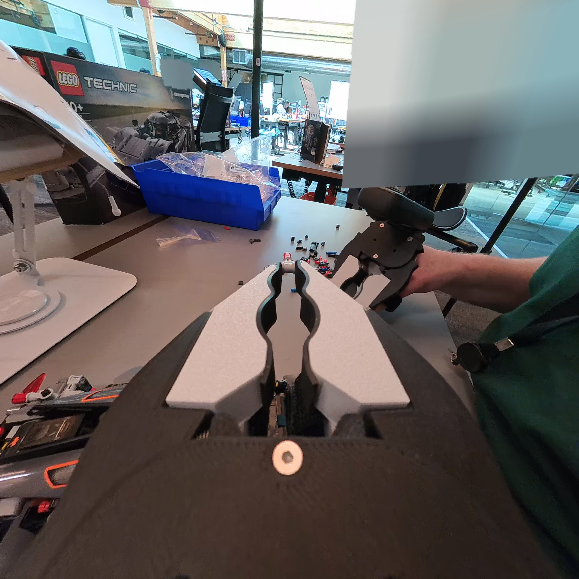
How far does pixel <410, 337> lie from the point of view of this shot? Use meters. 0.338 m
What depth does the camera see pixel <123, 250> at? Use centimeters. 43.2 cm
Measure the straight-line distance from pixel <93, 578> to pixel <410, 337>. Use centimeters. 36.1 cm
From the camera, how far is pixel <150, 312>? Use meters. 0.319 m
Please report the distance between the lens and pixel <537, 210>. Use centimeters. 368.3 cm
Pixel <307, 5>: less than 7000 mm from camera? Yep
